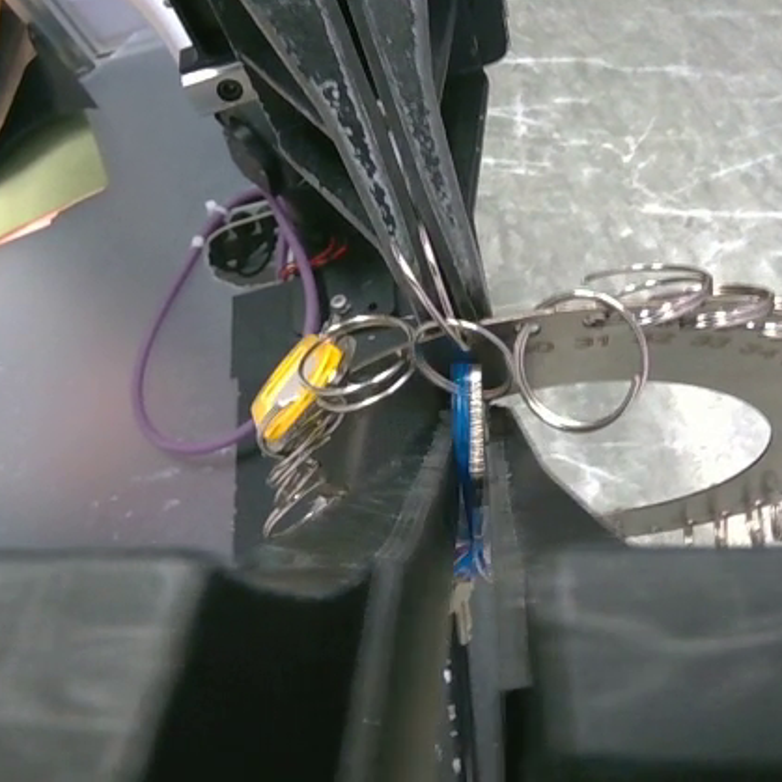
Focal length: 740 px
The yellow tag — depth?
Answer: ~14.0 cm
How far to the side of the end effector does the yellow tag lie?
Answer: left by 3.5 cm
